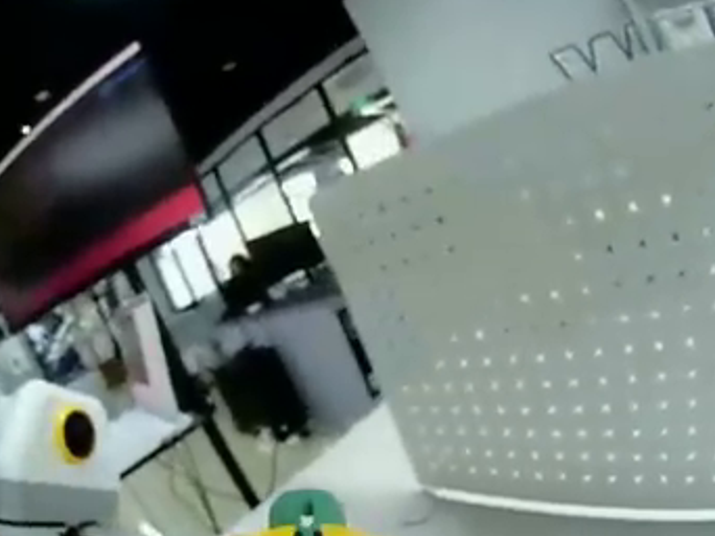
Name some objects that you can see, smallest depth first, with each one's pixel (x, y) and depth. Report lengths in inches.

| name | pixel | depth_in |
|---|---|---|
| green round object | [293, 507] | 5.0 |
| black office chair | [256, 386] | 107.5 |
| black computer monitor | [274, 256] | 122.0 |

